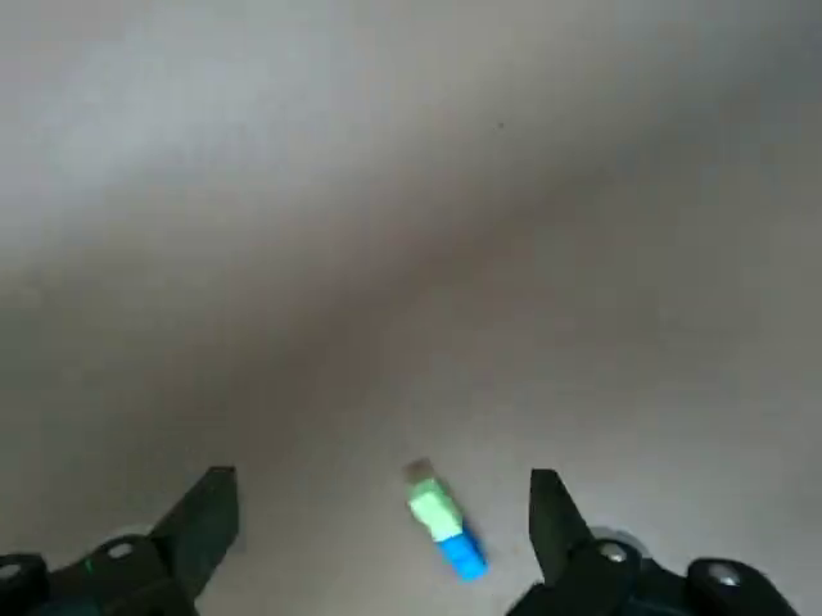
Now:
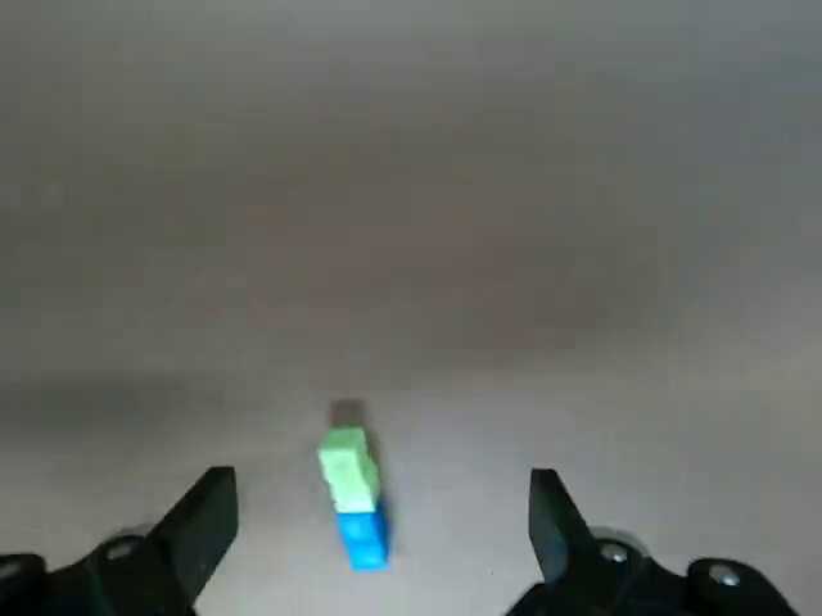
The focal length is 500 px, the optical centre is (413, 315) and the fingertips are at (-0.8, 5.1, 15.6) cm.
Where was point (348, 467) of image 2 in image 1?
[433, 507]
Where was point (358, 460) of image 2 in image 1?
[439, 500]
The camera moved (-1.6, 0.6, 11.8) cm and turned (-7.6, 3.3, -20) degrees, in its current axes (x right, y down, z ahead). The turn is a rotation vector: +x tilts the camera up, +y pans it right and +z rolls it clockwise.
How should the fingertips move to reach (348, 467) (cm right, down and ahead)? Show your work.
Match in image 1: (433, 507)
Lens distortion: small
With the camera's turn undone = (433, 507) rotated by (7.6, -3.3, 20) degrees = (351, 426)
Parallax in y = 426 - 467 = -41 px
Pixels from centre = 426 - 315 = 111 px
Depth = (focal length * move down - pixels from centre * move ahead) / parallax = (500 * 0.6 - 111 * 11.8) / (-41) = (300 - 1309.8) / (-41) = -1009.8 / (-41) = 24.6 cm
Right of the camera = (x - centre x) * depth / focal length = (348 - 413) * 24.6 / 500 = -3.2 cm
Down from the camera = (y - centre y) * depth / focal length = (467 - 315) * 24.6 / 500 = 7.5 cm
From the fingertips = (right, down, depth) - fingertips = (-3.2, 7.5, 24.6) - (-0.8, 5.1, 15.6) = (-2.4, 2.4, 9.0) cm
Would closing now pinch that exact spot? no
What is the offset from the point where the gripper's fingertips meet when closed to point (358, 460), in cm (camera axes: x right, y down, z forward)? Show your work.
Match in image 1: (439, 500)
Lens distortion: small
With the camera's turn undone = (439, 500) rotated by (7.6, -3.3, 20) degrees = (359, 422)
Parallax in y = 422 - 460 = -38 px
Pixels from centre = 422 - 315 = 107 px
Depth = (focal length * move down - pixels from centre * move ahead) / parallax = (500 * 0.6 - 107 * 11.8) / (-38) = (300 - 1262.6) / (-38) = -962.6 / (-38) = 25.3 cm
Right of the camera = (x - centre x) * depth / focal length = (358 - 413) * 25.3 / 500 = -2.8 cm
Down from the camera = (y - centre y) * depth / focal length = (460 - 315) * 25.3 / 500 = 7.3 cm
From the fingertips = (right, down, depth) - fingertips = (-2.8, 7.3, 25.3) - (-0.8, 5.1, 15.6) = (-2.0, 2.2, 9.7) cm
Would closing now pinch that exact spot? no
